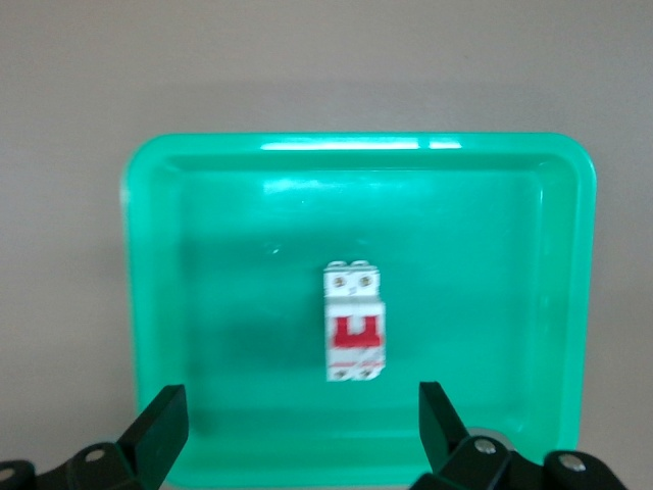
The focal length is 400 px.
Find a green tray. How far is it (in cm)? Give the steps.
Location: (154, 305)
Endpoints: (130, 311), (586, 308)
Span in pixels = √((586 − 130)² + (311 − 308)²) = 456 px
Physical span ≈ 33.8 cm
Depth = focal length × physical span ÷ span in pixels = 400 × 33.8 ÷ 456 = 29.6 cm
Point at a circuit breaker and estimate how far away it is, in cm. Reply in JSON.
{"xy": [354, 335], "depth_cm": 24.7}
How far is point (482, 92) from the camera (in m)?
0.296
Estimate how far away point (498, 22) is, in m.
0.289
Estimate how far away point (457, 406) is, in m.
0.326
